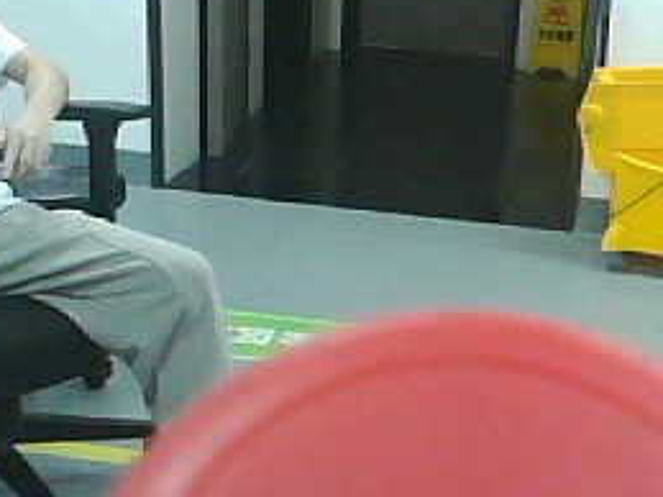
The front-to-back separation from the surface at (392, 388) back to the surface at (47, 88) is 2117 mm.
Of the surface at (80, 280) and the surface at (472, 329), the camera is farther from the surface at (80, 280).
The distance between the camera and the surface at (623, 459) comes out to 75 mm.
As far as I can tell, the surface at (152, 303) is 1993 mm from the camera.
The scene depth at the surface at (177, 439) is 80 mm.
